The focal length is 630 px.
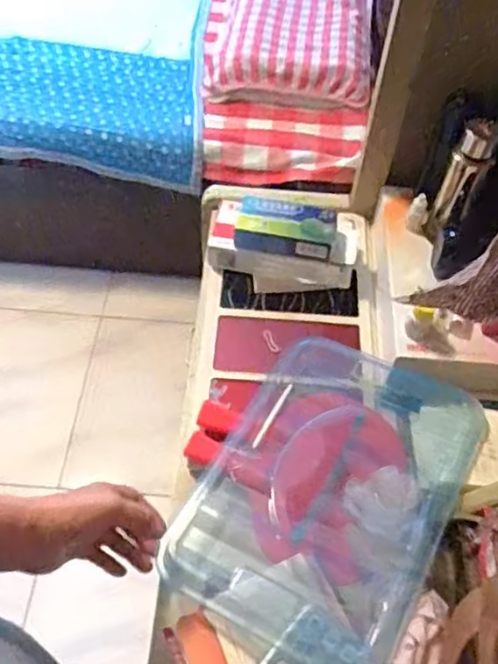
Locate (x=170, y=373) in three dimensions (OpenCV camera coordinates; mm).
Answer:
(-225, 119, 1819)

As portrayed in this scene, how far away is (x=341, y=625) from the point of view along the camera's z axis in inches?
22.59

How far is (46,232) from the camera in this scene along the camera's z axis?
6.148 feet

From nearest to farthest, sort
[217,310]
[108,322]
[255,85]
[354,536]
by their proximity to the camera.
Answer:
1. [354,536]
2. [217,310]
3. [255,85]
4. [108,322]

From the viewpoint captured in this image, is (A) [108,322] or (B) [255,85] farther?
(A) [108,322]

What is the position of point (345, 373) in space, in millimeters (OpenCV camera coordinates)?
(114, 49, 740)

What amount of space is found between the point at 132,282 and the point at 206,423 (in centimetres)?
125.7

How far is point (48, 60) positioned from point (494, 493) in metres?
1.53

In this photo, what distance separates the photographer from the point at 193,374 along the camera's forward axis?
0.78m

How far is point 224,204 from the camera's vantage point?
0.89m

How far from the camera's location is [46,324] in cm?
183.6

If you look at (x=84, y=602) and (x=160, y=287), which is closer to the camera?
(x=84, y=602)

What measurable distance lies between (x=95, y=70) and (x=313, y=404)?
4.043 feet

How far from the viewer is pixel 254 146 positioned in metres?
1.47

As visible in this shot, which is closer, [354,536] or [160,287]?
[354,536]

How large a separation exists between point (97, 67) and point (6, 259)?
0.68 meters

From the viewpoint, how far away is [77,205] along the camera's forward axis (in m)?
1.77

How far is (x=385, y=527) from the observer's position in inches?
23.81

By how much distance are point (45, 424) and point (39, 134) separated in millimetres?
814

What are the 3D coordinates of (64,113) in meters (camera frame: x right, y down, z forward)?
(-0.440, -0.520, 1.517)

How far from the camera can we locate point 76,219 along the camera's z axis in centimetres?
183.4

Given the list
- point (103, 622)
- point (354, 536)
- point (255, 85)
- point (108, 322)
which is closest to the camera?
point (354, 536)

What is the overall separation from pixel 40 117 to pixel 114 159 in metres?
0.20
